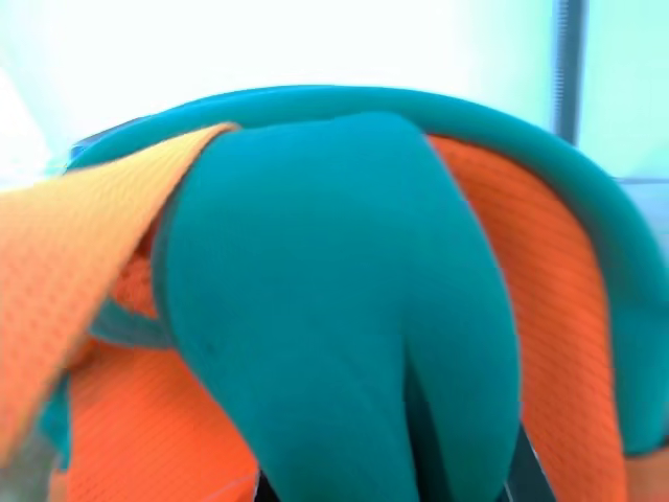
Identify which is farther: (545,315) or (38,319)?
(545,315)

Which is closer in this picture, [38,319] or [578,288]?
[38,319]

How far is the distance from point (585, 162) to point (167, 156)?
0.069 meters

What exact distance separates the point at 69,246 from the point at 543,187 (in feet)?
0.250

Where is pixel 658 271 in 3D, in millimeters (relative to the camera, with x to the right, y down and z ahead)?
(55, 3, 68)

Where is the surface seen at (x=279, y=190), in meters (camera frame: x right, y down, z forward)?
(-0.007, -0.008, 0.056)

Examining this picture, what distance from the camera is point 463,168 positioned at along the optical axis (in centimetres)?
7.0

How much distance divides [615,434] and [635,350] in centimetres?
1.7

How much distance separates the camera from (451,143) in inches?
2.78

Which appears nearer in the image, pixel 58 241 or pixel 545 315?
pixel 58 241

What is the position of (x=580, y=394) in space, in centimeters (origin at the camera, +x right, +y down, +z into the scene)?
(4.9, 2.8, 7.9)

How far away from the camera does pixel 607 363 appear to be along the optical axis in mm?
77

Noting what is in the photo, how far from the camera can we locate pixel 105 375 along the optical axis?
0.317 feet

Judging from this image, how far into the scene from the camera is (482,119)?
0.071 metres

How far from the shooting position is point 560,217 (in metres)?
0.074

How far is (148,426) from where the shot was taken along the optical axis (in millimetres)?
96

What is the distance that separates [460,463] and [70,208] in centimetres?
6.6

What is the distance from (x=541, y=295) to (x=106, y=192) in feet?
0.247

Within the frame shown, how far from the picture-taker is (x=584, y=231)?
0.074m

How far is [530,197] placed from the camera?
0.239ft
